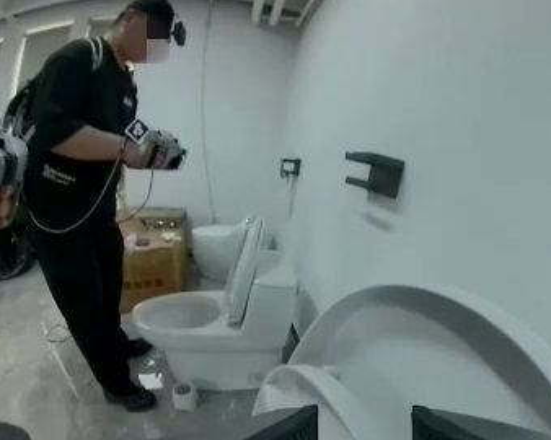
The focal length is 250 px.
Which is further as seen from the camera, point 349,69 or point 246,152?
point 246,152

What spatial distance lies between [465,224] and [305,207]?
3.351 ft

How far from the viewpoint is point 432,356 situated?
13.9 cm

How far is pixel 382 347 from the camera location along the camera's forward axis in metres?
0.192

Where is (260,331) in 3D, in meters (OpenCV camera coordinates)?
(-0.082, 0.448, 0.967)

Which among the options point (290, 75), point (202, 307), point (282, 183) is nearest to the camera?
point (202, 307)

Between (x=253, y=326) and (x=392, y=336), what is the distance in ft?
2.827

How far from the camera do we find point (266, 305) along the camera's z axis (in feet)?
3.076

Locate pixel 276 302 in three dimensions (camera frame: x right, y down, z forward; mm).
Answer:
(-7, 314, 936)

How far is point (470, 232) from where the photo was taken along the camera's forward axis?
32.4 centimetres

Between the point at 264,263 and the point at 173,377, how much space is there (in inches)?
31.05

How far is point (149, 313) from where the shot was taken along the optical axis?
3.522ft

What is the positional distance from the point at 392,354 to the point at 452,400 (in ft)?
0.234

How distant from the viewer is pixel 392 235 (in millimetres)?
560

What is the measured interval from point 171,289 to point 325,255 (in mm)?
1210

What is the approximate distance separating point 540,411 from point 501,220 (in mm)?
313

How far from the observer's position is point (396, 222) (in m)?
0.547

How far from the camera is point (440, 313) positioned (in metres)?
0.136

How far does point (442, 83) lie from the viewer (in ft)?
1.433

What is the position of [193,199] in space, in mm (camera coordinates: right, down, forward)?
(-784, -205, 2501)

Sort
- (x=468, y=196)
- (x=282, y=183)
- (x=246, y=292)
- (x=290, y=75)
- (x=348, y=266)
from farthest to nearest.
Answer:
(x=290, y=75)
(x=282, y=183)
(x=246, y=292)
(x=348, y=266)
(x=468, y=196)

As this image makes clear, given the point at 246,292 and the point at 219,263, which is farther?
the point at 219,263

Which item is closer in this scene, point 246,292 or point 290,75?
point 246,292
